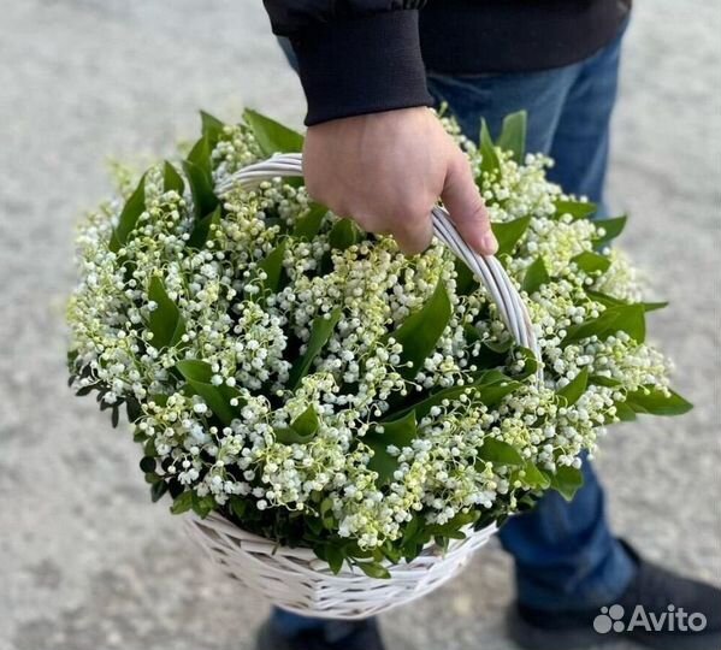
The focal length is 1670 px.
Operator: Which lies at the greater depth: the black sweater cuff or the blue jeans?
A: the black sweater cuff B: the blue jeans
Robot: B
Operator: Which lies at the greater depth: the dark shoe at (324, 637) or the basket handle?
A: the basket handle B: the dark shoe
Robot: B
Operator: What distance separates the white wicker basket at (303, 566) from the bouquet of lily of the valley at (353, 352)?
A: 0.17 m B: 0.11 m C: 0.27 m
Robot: A
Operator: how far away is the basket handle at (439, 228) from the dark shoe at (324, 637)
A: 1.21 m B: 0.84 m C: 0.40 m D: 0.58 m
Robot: D
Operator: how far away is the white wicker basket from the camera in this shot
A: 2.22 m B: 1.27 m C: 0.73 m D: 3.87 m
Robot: B
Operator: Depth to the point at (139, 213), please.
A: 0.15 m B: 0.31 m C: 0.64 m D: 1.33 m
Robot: D
